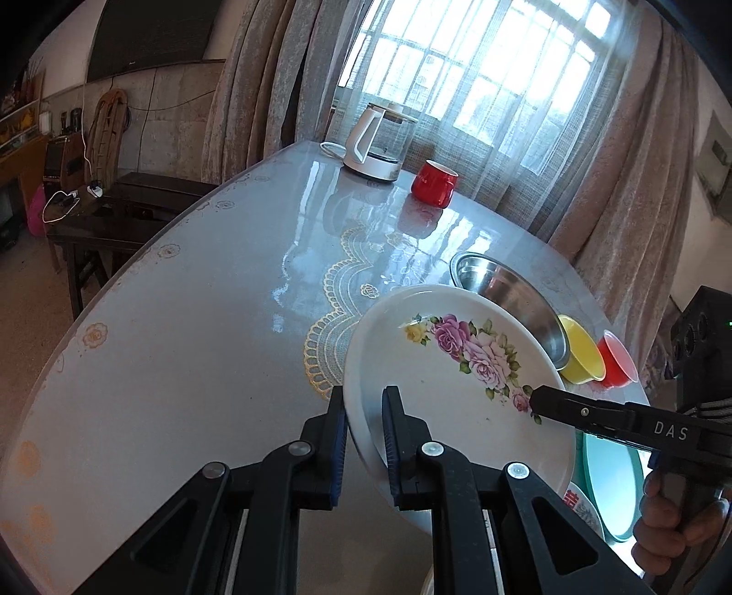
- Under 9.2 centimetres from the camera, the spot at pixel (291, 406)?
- No
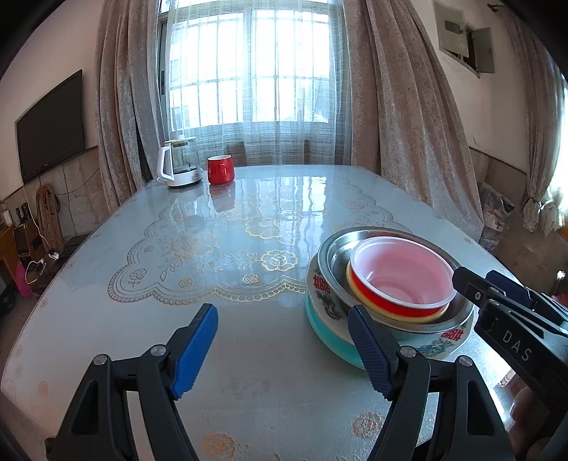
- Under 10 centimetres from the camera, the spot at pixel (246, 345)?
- No
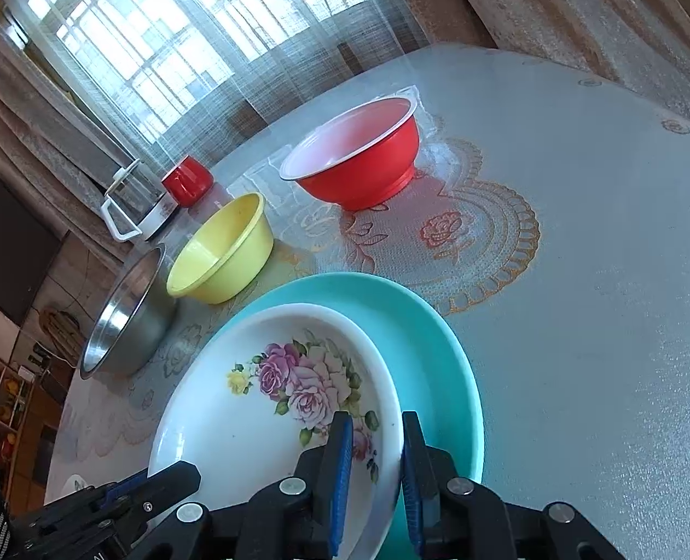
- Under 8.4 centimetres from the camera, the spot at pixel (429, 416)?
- No
